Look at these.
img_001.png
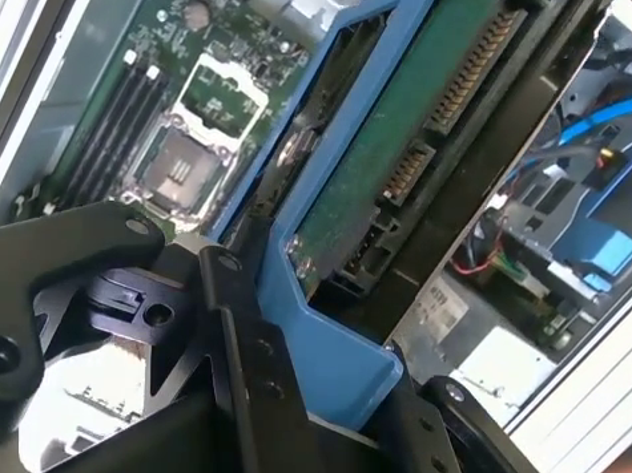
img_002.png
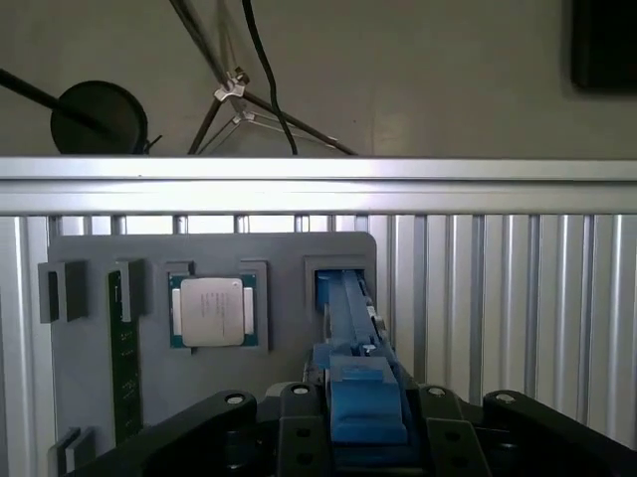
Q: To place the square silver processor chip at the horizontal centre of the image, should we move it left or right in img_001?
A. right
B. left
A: A.
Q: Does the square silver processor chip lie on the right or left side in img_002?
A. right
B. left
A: B.
